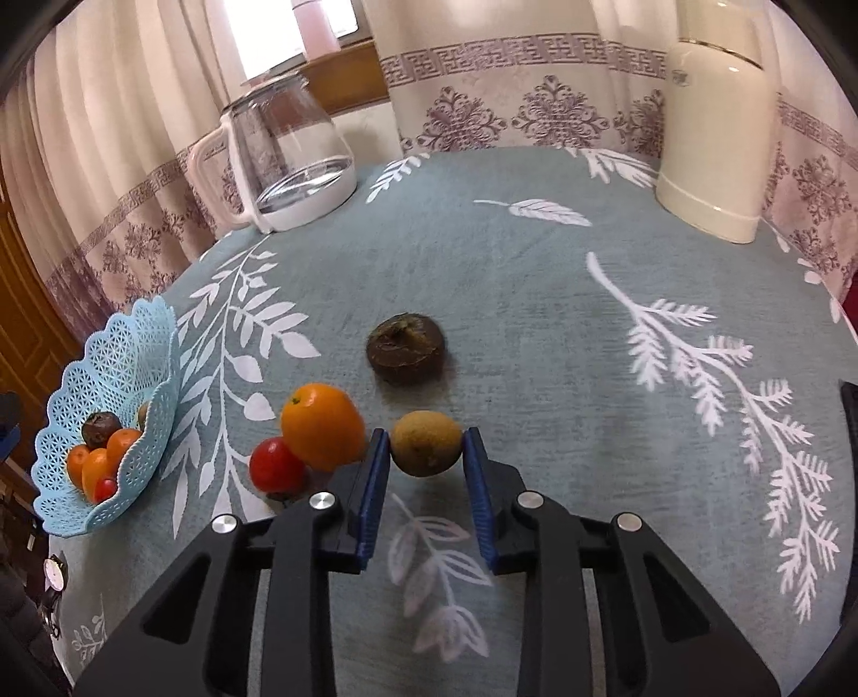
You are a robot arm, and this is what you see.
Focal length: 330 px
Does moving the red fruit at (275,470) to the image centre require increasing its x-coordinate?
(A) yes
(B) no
A
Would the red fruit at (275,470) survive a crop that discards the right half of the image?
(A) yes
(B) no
A
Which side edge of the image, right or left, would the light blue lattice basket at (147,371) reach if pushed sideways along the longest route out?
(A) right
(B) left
A
